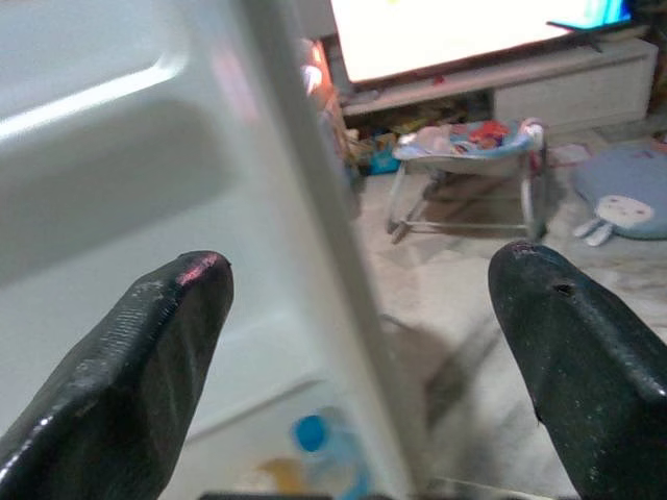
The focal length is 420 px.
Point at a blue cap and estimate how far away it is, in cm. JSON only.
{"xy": [314, 443], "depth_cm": 37.2}
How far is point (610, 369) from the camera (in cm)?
6.1
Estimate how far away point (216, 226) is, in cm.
25.8
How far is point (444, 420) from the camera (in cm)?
89.0
